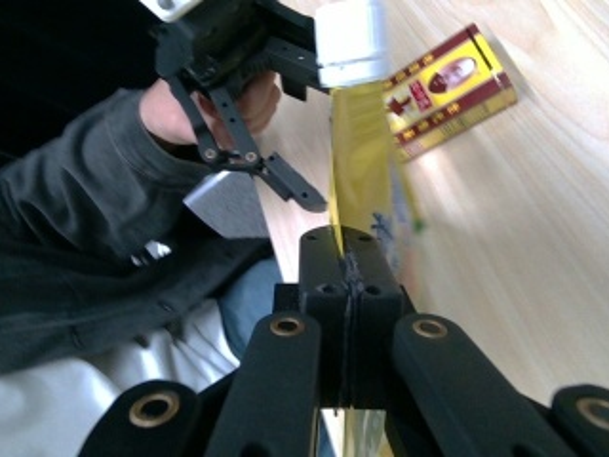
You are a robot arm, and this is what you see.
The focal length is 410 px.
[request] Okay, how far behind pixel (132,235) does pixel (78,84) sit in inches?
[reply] roughly 27.2 in
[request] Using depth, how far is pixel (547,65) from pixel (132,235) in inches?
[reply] roughly 15.6 in
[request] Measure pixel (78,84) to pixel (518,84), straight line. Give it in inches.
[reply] roughly 46.8 in
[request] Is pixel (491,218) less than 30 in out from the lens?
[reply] yes
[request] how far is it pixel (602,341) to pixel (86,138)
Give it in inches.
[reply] roughly 16.8 in
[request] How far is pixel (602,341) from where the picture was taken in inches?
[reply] roughly 8.4 in
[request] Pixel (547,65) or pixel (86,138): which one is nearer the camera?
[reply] pixel (547,65)
